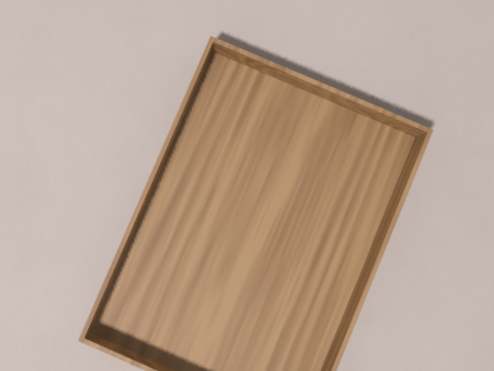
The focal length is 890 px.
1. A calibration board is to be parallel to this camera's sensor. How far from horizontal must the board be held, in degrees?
5°
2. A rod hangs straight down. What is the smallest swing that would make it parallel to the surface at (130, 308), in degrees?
90°
